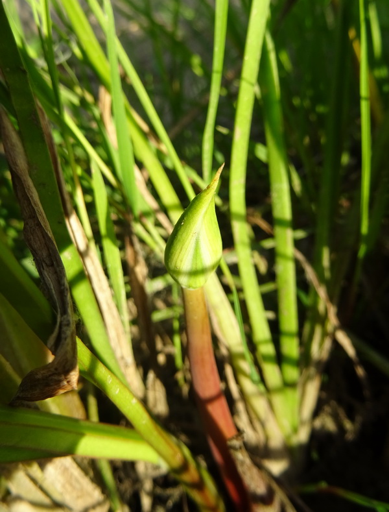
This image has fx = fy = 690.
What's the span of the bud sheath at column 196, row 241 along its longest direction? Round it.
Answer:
3 cm.
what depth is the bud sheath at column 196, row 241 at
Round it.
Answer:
16 cm.
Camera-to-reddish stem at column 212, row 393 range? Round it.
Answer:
20 cm.
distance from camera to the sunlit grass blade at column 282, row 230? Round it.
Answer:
22 cm.
